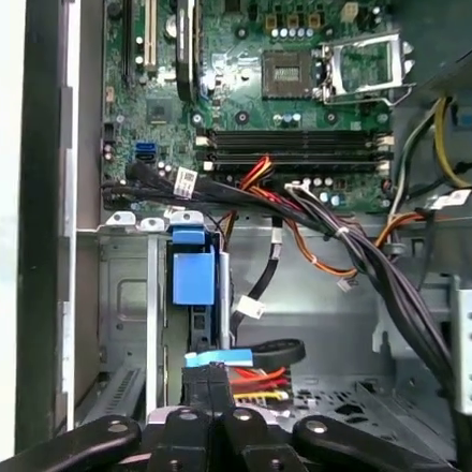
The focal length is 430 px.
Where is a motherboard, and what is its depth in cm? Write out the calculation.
Pixel: (222, 79)
Edge pixels: (104, 84), (374, 84)
Apparent size = 374 - 104 = 270 px
Real size ~ 23.0 cm
Depth = focal length * real size / apparent size = 430 * 23.0 / 270 = 36.6 cm
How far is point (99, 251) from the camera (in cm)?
37.4
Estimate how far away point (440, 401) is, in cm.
29.2
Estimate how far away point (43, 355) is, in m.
0.203
